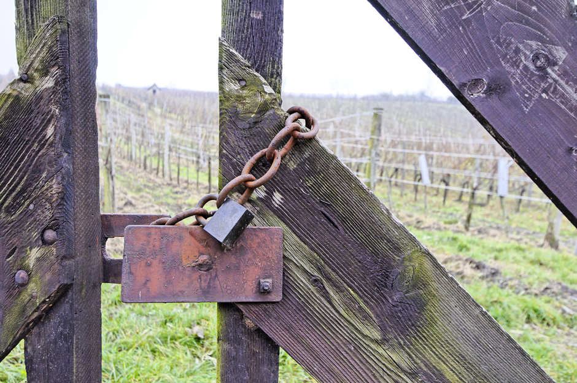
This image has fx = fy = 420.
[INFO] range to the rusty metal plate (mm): 437
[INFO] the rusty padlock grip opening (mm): 42
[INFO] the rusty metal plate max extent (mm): 165
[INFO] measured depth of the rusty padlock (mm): 413
